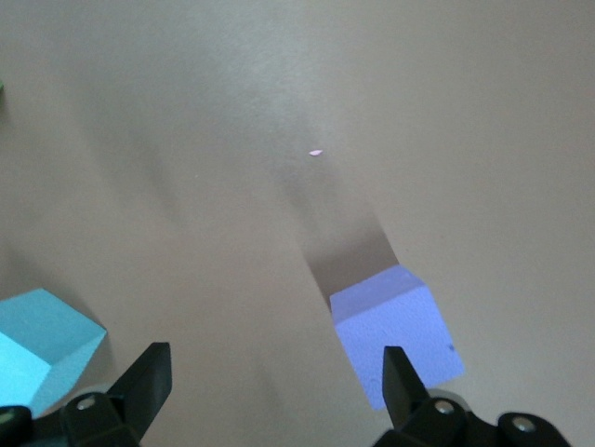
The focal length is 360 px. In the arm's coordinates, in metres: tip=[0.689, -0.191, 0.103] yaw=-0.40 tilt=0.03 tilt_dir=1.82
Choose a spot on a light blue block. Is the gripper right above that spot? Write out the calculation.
Light blue block: pixel (389, 309)
Spot straight below the gripper: (290, 300)
Error right in the image ≈ 0.062 m
Error up in the image ≈ 0.011 m (measured parallel to the ground, though from here the point appears below the landing spot)
Image right, in the arm's axes = (cos(yaw), sin(yaw)) = (cos(-0.40), sin(-0.40)) = (0.921, -0.389)
Image up, in the arm's axes = (-sin(yaw), cos(yaw)) = (0.389, 0.921)
Move = error right × image right + error up × image up = 0.062 × (0.921, -0.389) + 0.011 × (0.389, 0.921) = (0.061, -0.014) m
New position = tip + move = (0.689, -0.191) + (0.061, -0.014) = (0.750, -0.205) m
Length of the move = √(0.061² + (-0.014)²) = 0.063 m
Lined up (within 0.02 m)? 0.063 ≥ 0.02, so no
